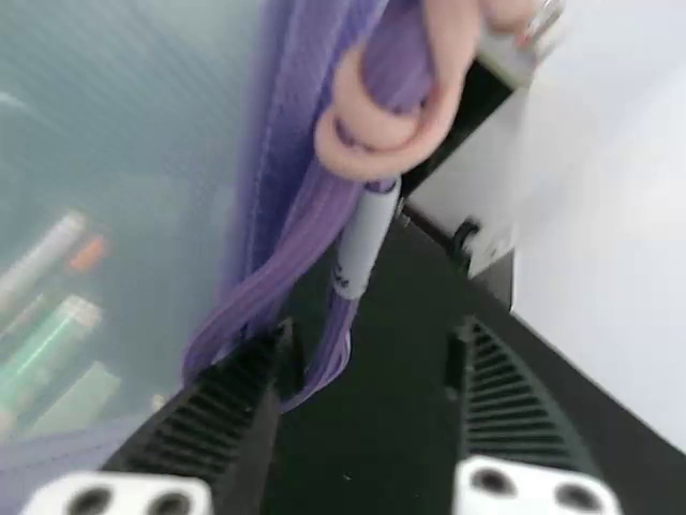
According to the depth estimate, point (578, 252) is 116.8 cm from the camera.
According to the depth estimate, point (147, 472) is 8.0 cm from the camera.
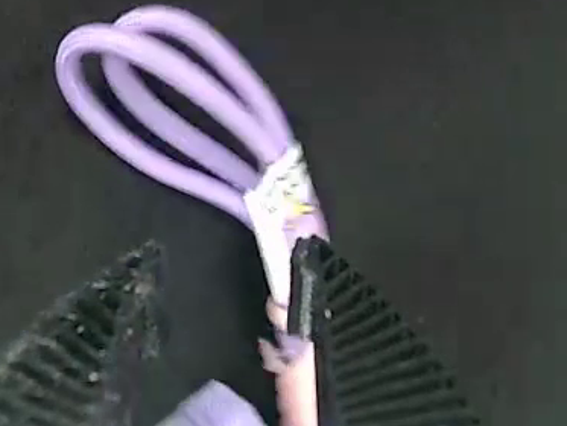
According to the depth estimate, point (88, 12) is 18.7 cm from the camera.
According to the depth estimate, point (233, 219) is 19.9 cm from the camera.
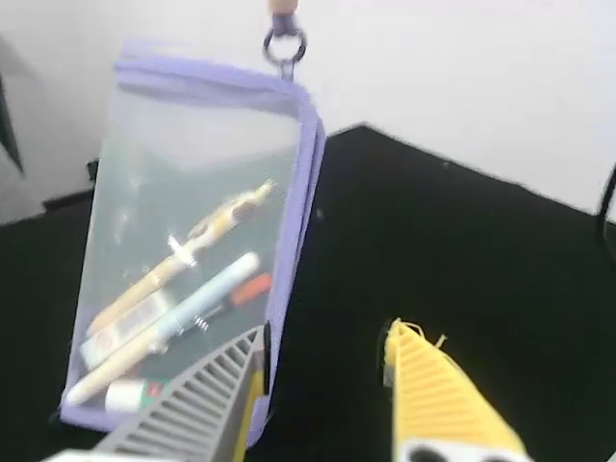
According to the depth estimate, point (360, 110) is 80.8 cm from the camera.
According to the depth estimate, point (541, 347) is 35.3 cm from the camera.
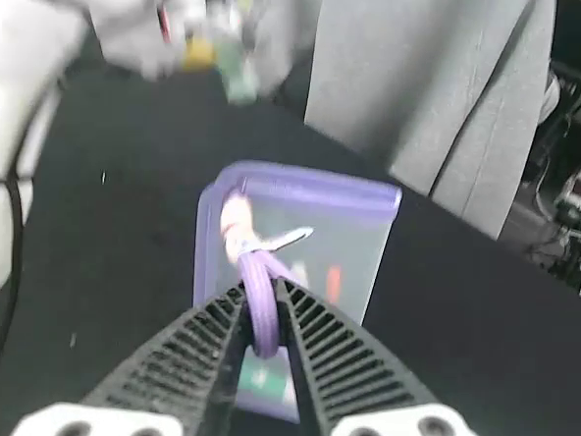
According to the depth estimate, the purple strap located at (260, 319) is 12.2 cm from the camera.
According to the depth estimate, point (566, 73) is 155.4 cm from the camera.
